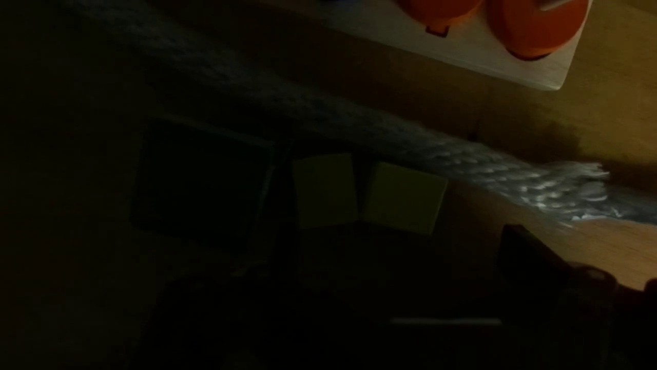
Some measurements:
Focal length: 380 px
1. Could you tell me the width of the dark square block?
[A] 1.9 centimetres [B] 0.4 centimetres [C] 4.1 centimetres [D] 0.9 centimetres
[C]
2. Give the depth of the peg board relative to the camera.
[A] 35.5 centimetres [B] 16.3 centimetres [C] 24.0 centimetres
[B]
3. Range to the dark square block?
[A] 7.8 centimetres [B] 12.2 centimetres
[B]
